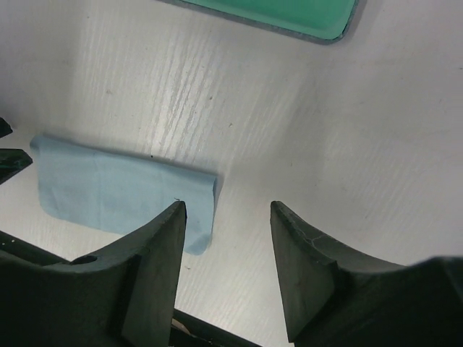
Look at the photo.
1. State the distance between the gripper fingertips and the blue case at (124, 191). Give it in cm. Leave out the unit.
9.8
